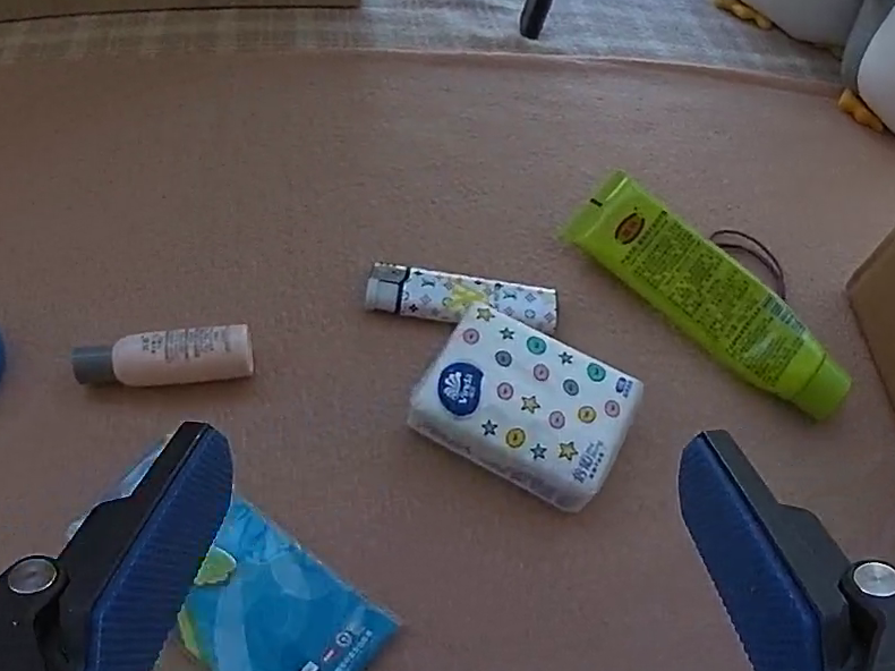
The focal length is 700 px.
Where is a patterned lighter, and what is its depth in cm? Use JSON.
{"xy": [465, 292], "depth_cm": 29.5}
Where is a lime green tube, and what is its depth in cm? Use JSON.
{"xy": [706, 308], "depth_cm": 30.6}
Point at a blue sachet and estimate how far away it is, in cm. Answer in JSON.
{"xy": [282, 613], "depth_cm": 20.7}
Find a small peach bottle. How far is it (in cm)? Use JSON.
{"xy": [165, 356], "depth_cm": 24.6}
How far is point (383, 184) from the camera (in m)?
0.341
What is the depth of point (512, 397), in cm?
24.8
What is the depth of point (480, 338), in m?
0.263
